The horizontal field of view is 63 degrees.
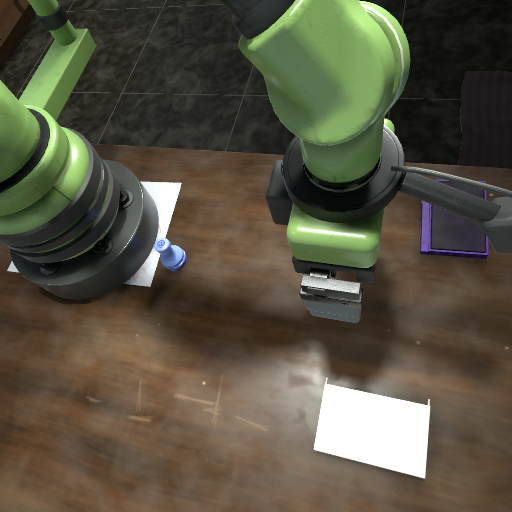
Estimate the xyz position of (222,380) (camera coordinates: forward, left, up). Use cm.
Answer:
(43.3, 3.4, -12.8)

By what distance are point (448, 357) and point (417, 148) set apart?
114.6 centimetres

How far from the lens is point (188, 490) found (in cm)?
39.5

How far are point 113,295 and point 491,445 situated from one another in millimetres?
416

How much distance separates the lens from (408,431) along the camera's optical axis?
1.211 ft

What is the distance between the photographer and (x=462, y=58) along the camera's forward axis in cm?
151.8

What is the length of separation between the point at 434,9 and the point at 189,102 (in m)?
1.032

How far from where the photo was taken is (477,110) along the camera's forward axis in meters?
1.401

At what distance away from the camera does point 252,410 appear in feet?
1.358

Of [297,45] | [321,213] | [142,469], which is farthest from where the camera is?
[142,469]

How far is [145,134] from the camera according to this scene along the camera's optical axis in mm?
1683

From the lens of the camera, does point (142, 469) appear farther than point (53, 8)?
No

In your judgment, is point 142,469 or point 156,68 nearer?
point 142,469

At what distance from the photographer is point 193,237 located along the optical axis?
0.517 m

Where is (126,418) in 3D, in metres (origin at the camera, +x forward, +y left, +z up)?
(0.436, 0.134, -0.168)

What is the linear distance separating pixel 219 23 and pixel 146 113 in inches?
22.19

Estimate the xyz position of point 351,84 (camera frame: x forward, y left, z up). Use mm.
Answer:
(169, -38, 69)

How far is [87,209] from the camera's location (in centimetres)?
43.4

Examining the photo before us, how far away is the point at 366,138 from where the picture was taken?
0.202 meters

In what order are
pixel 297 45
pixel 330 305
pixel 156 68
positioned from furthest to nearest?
pixel 156 68 → pixel 330 305 → pixel 297 45

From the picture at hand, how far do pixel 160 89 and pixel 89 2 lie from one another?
873 mm

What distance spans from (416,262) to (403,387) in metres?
0.131

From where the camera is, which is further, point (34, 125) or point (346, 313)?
point (34, 125)
